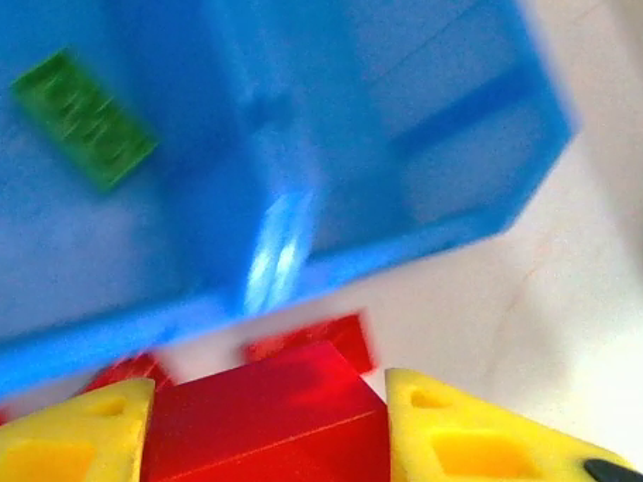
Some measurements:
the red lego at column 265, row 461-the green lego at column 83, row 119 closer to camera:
The red lego.
